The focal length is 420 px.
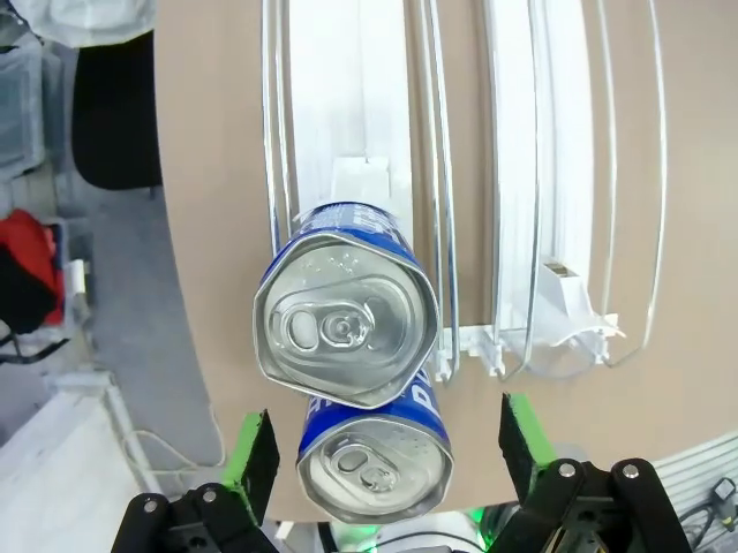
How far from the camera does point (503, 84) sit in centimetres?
21.4

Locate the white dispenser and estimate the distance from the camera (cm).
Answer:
[541,173], 22.9 cm

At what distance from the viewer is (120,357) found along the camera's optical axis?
49.84 inches

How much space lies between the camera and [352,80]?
0.212 meters

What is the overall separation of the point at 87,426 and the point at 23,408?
61.0 cm

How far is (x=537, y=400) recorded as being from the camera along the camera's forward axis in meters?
0.288

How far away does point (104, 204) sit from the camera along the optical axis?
110.1 cm

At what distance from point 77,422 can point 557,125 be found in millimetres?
1566

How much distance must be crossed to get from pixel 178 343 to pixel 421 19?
1.285m

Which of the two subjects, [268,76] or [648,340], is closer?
[268,76]

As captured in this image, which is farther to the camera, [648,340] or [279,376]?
[648,340]

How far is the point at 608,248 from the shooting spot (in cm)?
25.3

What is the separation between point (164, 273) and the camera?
117.7 cm

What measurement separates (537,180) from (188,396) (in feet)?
4.528

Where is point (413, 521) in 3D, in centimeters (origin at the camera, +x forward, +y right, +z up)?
(47.2, 4.5, -28.1)

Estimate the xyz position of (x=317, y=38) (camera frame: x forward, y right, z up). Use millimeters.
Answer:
(204, -34, 147)

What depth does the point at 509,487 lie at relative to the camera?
315 millimetres
